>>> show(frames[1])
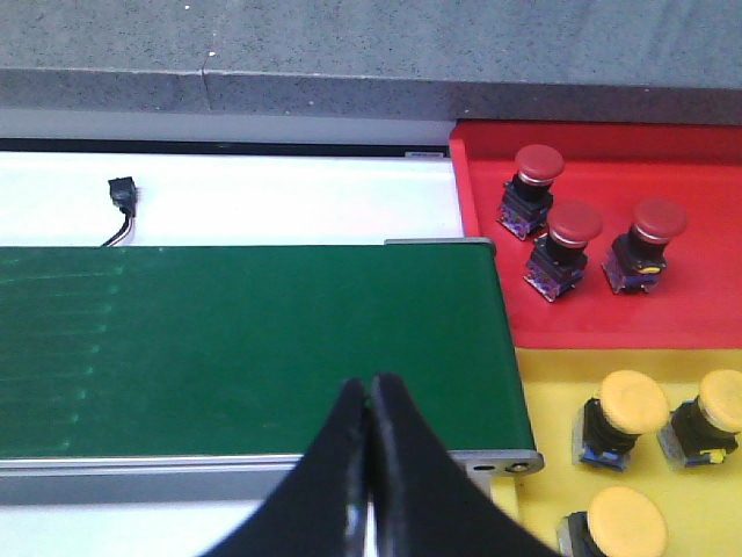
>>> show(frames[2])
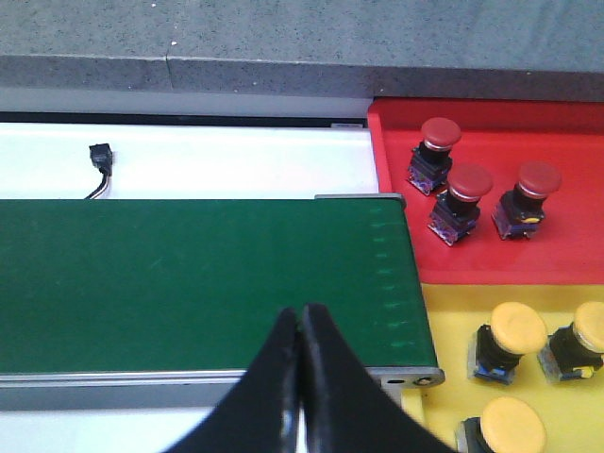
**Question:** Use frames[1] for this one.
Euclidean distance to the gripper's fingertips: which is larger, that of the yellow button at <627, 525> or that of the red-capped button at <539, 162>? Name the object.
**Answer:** red-capped button

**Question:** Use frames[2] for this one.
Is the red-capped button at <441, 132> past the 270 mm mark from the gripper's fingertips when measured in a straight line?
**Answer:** yep

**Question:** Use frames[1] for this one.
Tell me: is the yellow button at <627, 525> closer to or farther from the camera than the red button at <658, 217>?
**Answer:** closer

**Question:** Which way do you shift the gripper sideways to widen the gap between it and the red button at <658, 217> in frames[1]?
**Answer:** left

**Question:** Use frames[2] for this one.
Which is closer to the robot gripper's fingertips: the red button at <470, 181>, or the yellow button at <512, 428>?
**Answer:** yellow button

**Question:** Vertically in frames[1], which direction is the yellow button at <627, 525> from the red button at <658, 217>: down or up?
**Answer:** down

